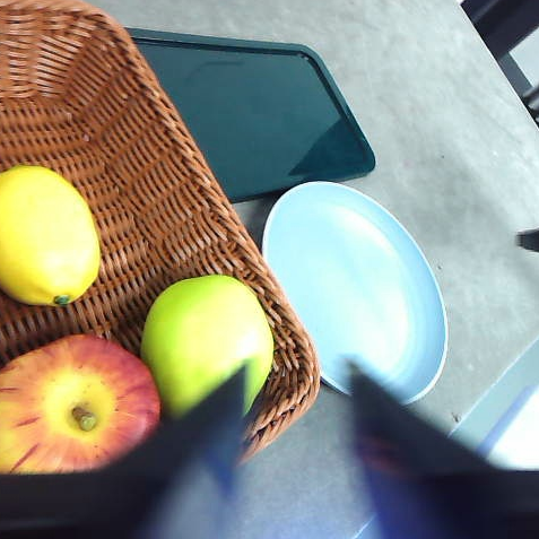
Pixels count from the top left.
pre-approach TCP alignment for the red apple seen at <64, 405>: left 9.5 cm, down 5.3 cm
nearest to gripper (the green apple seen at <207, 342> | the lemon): the green apple
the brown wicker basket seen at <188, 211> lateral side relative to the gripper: left
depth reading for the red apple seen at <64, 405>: 20.9 cm
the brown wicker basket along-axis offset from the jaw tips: 20.4 cm
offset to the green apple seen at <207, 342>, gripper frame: left 4.5 cm, down 5.1 cm, forward 10.8 cm
